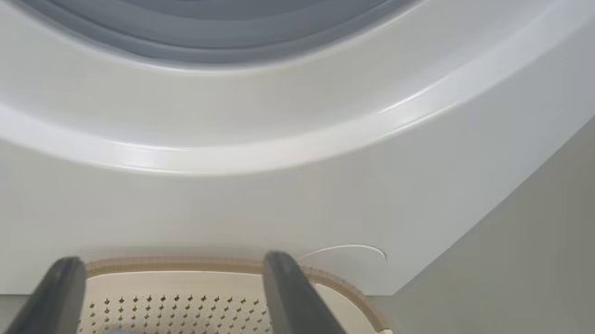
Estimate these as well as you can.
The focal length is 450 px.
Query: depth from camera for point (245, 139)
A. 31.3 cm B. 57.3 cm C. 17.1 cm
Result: A
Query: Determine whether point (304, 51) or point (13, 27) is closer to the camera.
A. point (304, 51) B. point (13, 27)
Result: B
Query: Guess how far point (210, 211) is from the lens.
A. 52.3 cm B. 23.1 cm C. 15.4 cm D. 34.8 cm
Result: D
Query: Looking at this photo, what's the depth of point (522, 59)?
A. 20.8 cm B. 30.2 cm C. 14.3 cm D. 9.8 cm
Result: B
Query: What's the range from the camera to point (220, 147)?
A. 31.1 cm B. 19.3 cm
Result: A
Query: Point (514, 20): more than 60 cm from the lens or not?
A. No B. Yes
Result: A
